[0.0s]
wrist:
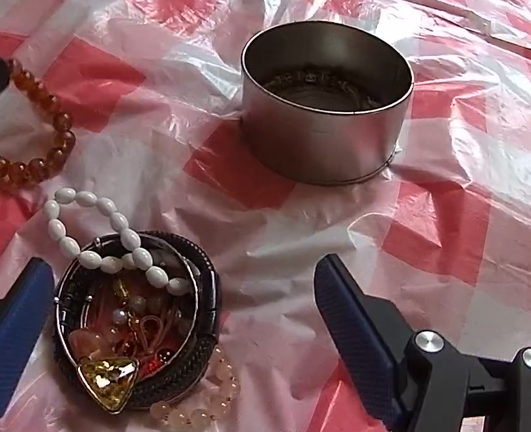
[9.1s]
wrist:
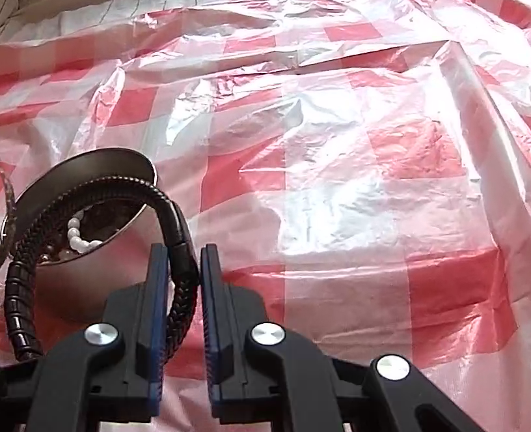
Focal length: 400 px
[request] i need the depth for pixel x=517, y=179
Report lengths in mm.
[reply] 176
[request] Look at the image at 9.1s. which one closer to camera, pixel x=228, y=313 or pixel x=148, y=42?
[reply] pixel x=228, y=313
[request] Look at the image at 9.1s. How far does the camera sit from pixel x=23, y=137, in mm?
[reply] 294
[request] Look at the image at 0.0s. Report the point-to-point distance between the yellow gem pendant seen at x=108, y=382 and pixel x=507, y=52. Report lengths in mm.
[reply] 392
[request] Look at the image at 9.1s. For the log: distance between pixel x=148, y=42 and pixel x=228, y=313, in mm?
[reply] 427
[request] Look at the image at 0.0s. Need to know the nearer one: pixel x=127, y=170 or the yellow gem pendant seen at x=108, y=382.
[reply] yellow gem pendant seen at x=108, y=382
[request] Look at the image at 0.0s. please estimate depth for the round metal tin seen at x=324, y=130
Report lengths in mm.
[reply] 188
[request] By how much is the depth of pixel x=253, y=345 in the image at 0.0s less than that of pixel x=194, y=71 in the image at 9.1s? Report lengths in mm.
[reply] 197
